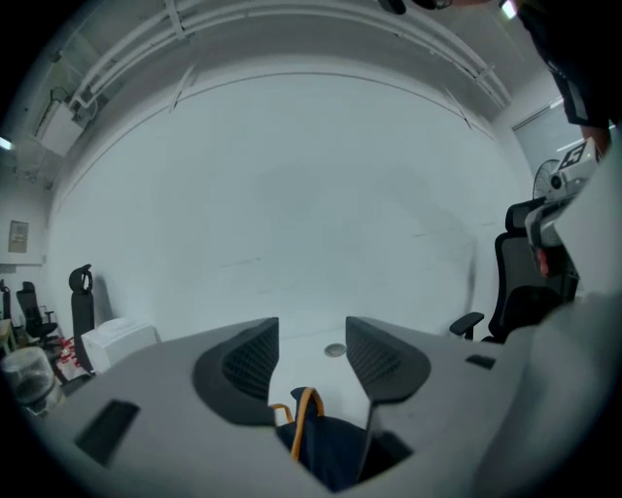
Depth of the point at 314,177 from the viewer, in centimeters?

~53.7 centimeters.

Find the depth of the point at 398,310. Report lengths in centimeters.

~54.9 centimeters.

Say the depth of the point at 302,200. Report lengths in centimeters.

~53.0 centimeters.

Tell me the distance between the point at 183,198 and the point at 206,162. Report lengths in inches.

~7.2 inches.

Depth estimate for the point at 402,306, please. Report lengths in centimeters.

~55.2 centimeters.

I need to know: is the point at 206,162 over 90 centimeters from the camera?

No.

